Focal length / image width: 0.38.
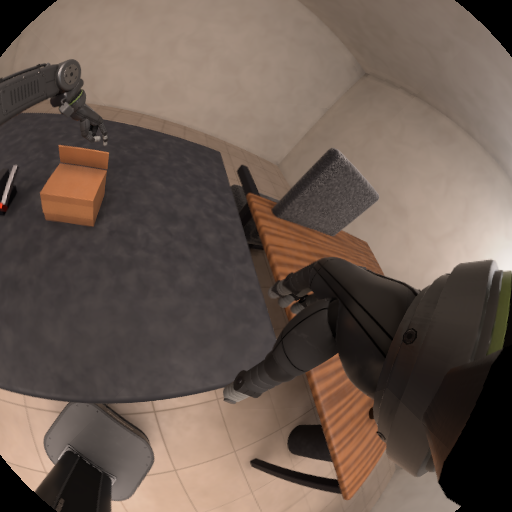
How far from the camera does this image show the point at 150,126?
2149 mm

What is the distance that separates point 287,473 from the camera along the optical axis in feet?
1.820

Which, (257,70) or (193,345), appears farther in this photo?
(257,70)

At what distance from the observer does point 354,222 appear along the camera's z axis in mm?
2613

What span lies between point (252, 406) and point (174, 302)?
1130 mm

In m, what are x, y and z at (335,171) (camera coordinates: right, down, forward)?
(0.377, -0.401, 0.815)

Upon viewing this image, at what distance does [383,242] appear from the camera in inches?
88.10

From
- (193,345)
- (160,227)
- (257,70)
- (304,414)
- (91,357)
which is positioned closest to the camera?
(91,357)

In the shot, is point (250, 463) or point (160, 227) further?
point (250, 463)

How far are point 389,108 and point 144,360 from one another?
3936 mm

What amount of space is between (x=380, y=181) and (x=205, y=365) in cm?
299.9

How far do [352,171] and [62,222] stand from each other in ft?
3.775

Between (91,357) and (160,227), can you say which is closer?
(91,357)

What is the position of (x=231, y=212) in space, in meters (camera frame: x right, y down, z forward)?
(-0.093, -0.164, 0.722)

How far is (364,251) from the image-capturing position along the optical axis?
1.766 metres

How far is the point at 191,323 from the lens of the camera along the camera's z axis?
16.04 inches

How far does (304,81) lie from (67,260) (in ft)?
13.064

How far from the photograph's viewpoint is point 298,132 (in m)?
3.414

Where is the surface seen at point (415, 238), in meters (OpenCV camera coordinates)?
(2.003, -0.220, 1.876)

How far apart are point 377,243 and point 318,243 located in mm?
1722

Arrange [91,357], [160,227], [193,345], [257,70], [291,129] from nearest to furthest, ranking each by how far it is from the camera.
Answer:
1. [91,357]
2. [193,345]
3. [160,227]
4. [257,70]
5. [291,129]

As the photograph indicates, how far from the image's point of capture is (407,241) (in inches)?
77.32

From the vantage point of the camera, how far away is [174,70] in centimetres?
180.2
